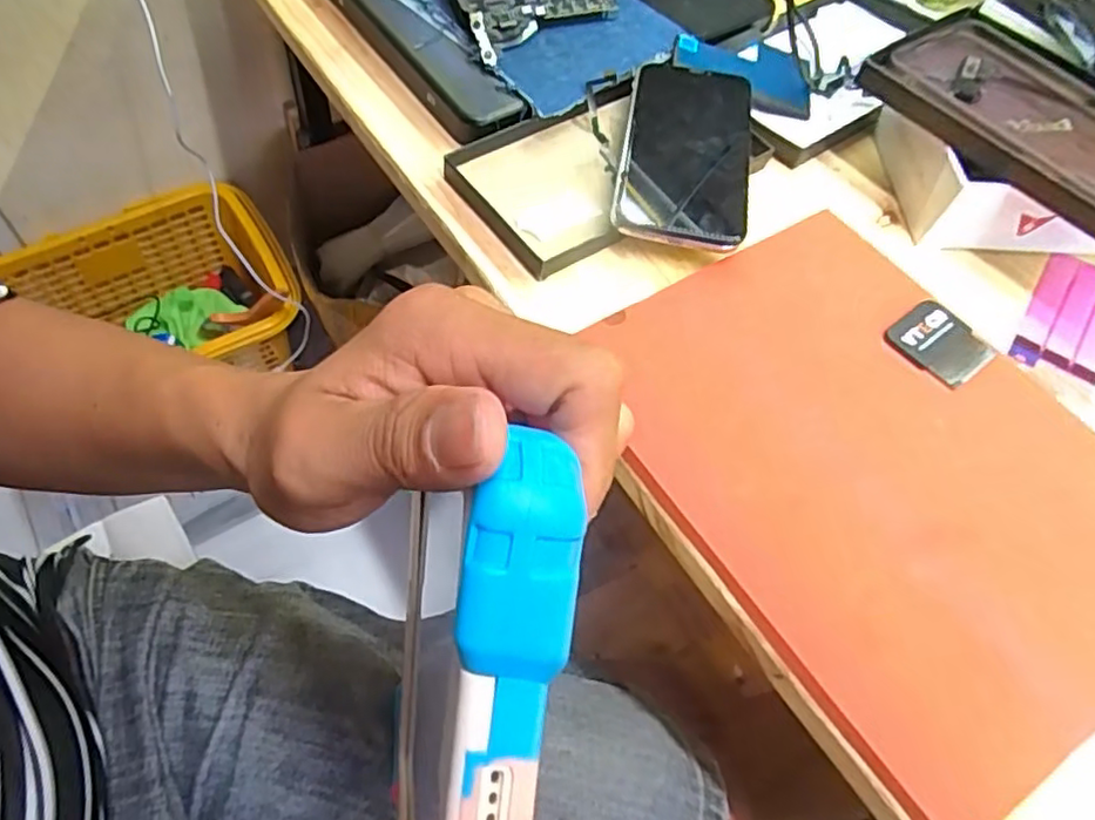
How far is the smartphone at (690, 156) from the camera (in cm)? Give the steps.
Edge pixels: (681, 65), (681, 245)
True span across the line of sight ~ 10.5 cm
Span in the image = 245 - 65 = 180 px
Focal length ~ 720 px
Distance from the camera = focal length * true span / span in the image = 720 * 10.5 / 180 = 42.0 cm
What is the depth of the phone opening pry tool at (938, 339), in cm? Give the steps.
Edge pixels: (902, 315), (975, 375)
True span across the line of sight ~ 4.7 cm
Span in the image = sqrt((975 - 902)**2 + (375 - 315)**2) = 94 px
Distance from the camera = focal length * true span / span in the image = 720 * 4.7 / 94 = 36.0 cm
